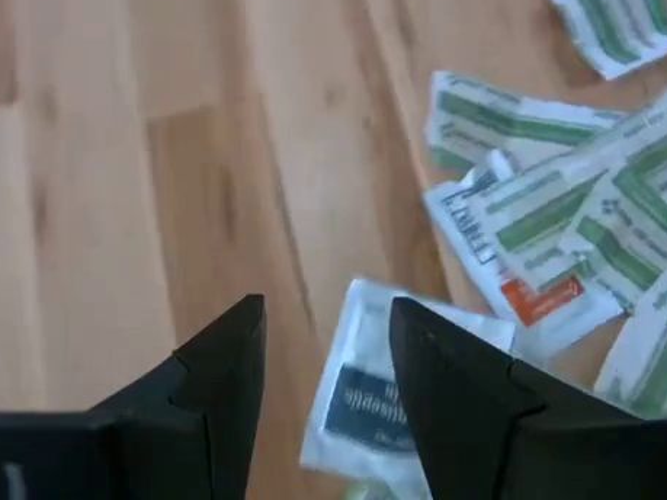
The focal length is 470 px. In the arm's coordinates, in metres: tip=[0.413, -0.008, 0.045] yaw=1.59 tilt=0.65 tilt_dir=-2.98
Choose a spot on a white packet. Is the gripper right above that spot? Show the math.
White packet: pixel (358, 446)
Going straight down, the gripper lands at: (340, 339)
Gap right in the picture ≈ 0.004 m
Gap up in the picture ≈ -0.031 m
Picture right, in the arm's axes = (cos(yaw), sin(yaw)) = (cos(1.59), sin(1.59)) = (-0.019, 1.000)
Picture up, in the arm's axes = (-sin(yaw), cos(yaw)) = (-1.000, -0.019)
Move = gap right * picture right + gap up * picture up = 0.004 * (-0.019, 1.000) + (-0.031) * (-1.000, -0.019) = (0.031, 0.005) m
Goal = tip + move = (0.413, -0.008) + (0.031, 0.005) = (0.444, -0.003) m
Distance to move = sqrt(0.031^2 + 0.005^2) = 0.031 m
Lined up (within 0.02 m)? 0.031 >= 0.02, so no
